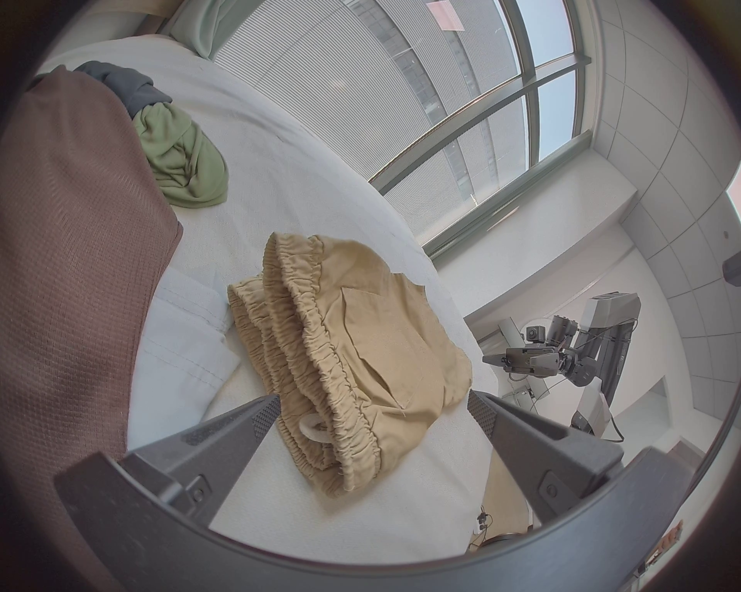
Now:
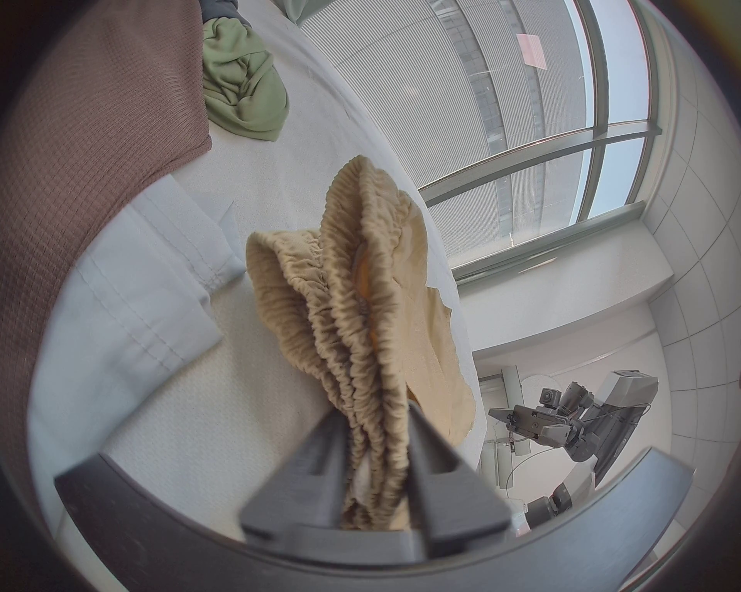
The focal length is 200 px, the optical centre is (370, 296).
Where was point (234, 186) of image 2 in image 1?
[210, 253]
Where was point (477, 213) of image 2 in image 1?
[432, 187]
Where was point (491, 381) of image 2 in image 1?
[492, 338]
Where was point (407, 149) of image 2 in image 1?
[347, 146]
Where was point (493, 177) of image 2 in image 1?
[441, 145]
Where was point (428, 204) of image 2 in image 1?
[384, 191]
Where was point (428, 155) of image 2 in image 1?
[369, 146]
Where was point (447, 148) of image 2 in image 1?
[385, 135]
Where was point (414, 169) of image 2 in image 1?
[361, 162]
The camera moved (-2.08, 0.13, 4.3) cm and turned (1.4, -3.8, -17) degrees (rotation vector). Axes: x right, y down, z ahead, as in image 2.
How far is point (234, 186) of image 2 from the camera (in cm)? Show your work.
Match in image 1: (210, 253)
Lens distortion: too large to triangulate
Estimated depth ≈ 9.7 cm
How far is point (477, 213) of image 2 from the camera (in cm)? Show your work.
Match in image 1: (432, 187)
Lens distortion: too large to triangulate
Estimated depth ≈ 149.4 cm
